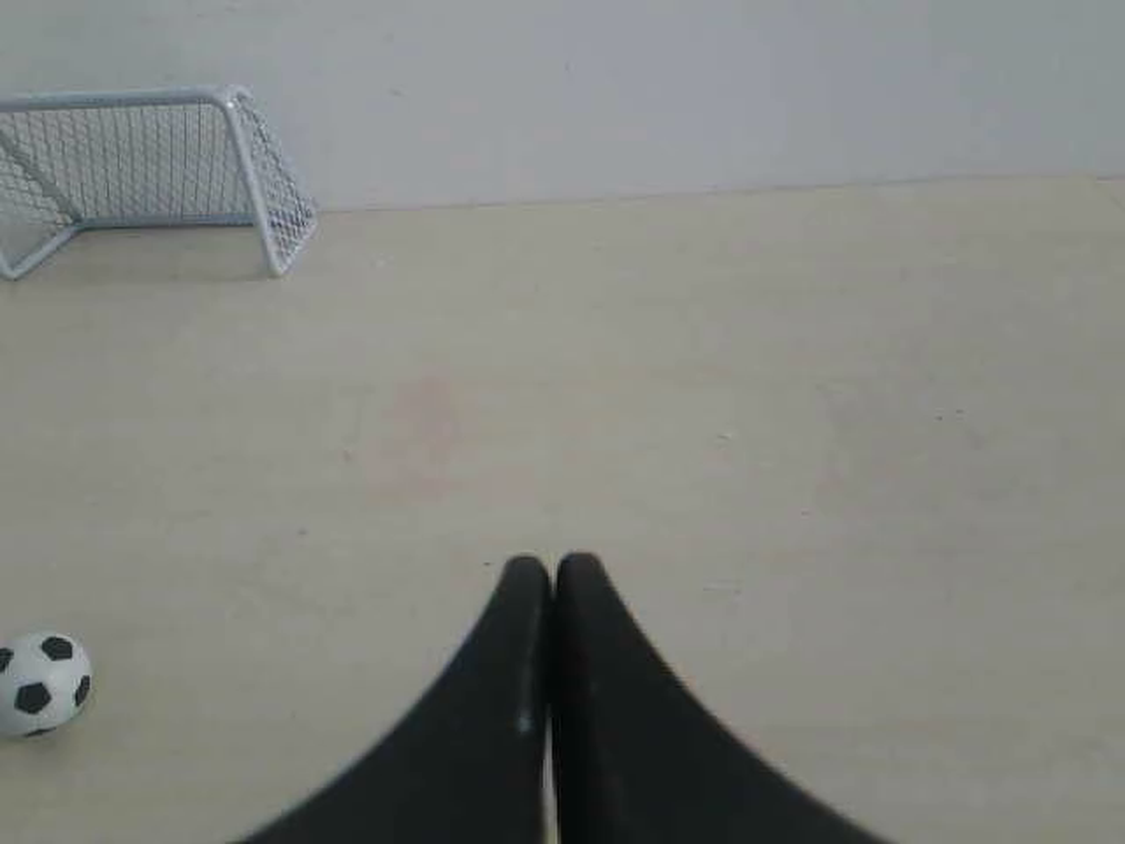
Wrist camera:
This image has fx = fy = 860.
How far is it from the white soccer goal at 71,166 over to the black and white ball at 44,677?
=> distance from the white soccer goal at 71,166 to the black and white ball at 44,677 is roughly 0.469 metres
